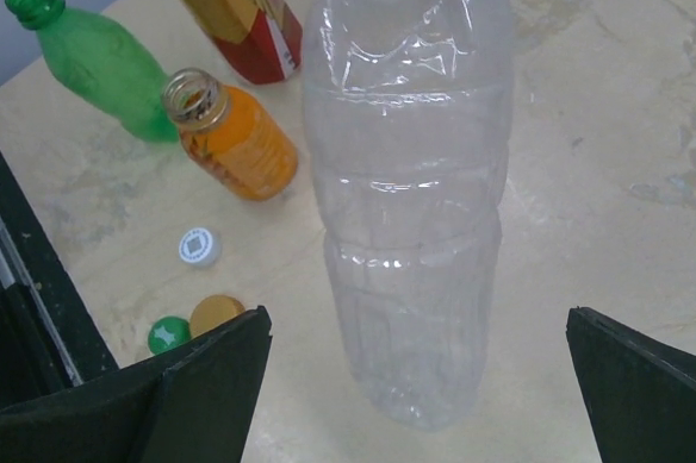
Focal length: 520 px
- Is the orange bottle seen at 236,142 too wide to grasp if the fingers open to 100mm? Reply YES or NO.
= NO
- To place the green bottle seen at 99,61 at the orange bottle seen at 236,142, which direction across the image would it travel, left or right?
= right
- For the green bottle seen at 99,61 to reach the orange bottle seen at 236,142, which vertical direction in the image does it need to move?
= down
